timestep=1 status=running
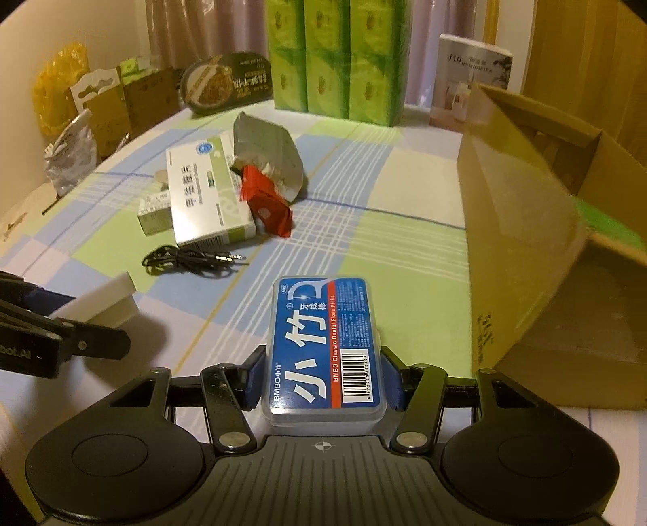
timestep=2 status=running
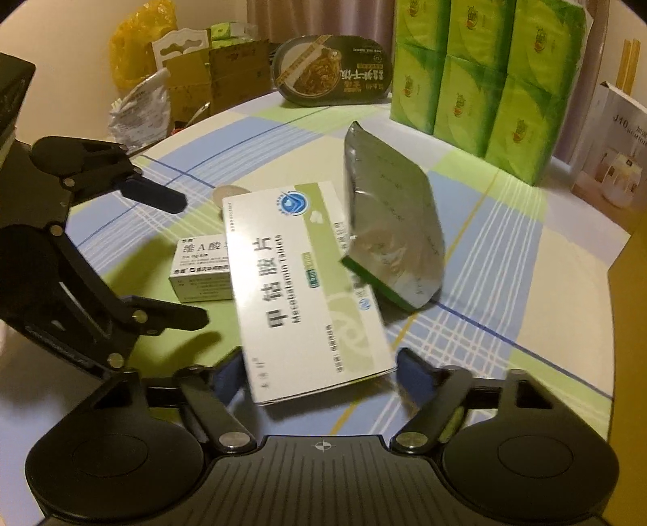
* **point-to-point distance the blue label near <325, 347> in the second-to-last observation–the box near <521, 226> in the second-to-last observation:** 12 centimeters
